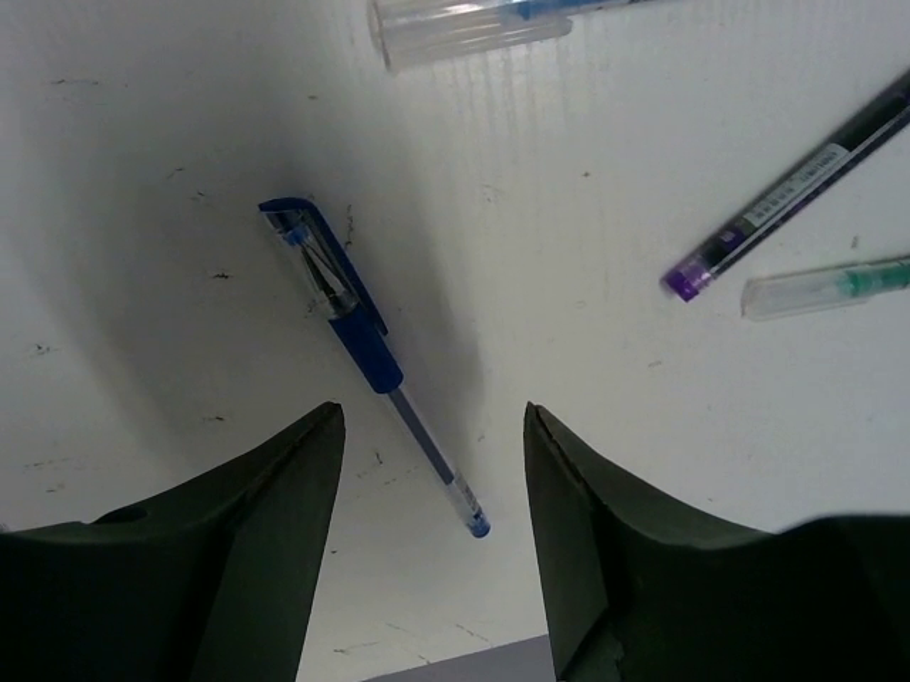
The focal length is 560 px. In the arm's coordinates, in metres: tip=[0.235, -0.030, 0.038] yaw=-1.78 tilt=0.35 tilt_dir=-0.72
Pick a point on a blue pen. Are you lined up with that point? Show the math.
Blue pen: pixel (363, 334)
Where the gripper would land: (418, 348)
Gap right in the picture ≈ -0.016 m
Gap up in the picture ≈ 0.010 m
Picture right, in the arm's axes = (cos(yaw), sin(yaw)) = (cos(-1.78), sin(-1.78)) = (-0.208, -0.978)
Picture up, in the arm's axes = (-sin(yaw), cos(yaw)) = (0.978, -0.208)
Move = gap right · picture right + gap up · picture up = -0.016 · (-0.208, -0.978) + 0.010 · (0.978, -0.208) = (0.013, 0.014) m
Goal = tip + move = (0.235, -0.030) + (0.013, 0.014) = (0.248, -0.016) m
Length of the move = √(0.013² + 0.014²) = 0.019 m
Lined up (within 0.02 m)? 0.019 < 0.02, so yes
